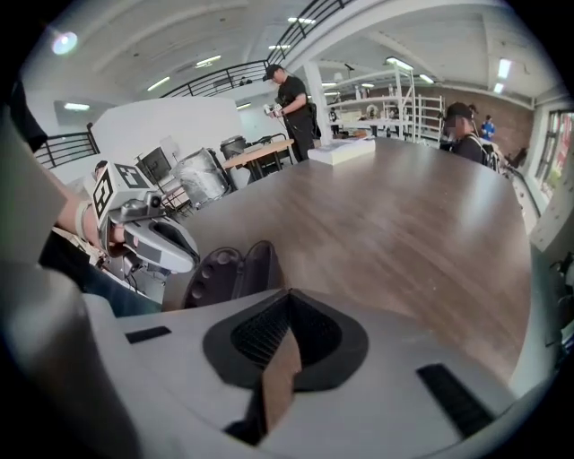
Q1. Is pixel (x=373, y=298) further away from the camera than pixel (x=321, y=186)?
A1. no

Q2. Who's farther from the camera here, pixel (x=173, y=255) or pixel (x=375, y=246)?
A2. Pixel (x=375, y=246), it's more distant.

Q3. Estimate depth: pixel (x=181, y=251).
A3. I'd say 13.4 centimeters.

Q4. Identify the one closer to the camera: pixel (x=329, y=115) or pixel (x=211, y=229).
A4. pixel (x=211, y=229)

